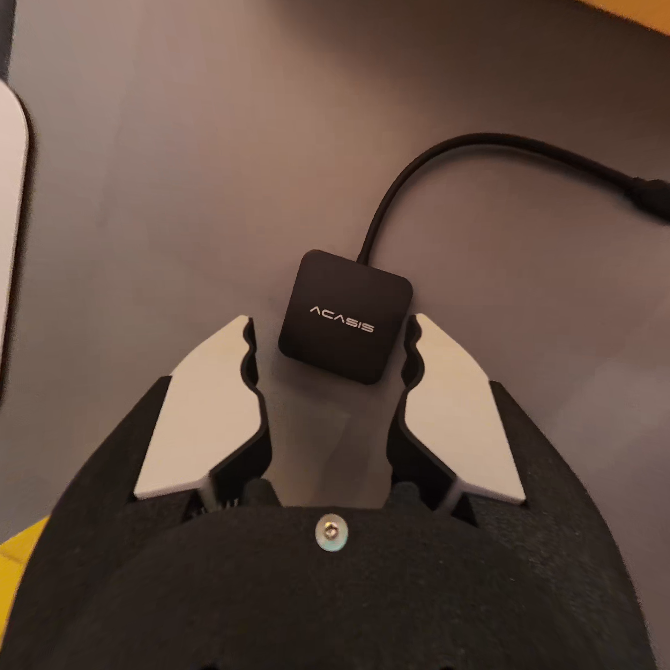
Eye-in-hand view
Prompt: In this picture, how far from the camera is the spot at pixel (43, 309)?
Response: Approx. 18.7 centimetres.

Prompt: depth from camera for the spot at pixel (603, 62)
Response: Approx. 12.7 centimetres.

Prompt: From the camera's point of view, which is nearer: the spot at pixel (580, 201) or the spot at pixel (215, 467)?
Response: The spot at pixel (215, 467).

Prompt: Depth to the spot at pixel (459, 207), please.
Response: Approx. 14.5 centimetres.

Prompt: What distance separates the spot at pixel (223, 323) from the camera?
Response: Approx. 17.2 centimetres.

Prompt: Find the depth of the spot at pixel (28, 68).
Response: Approx. 16.2 centimetres.

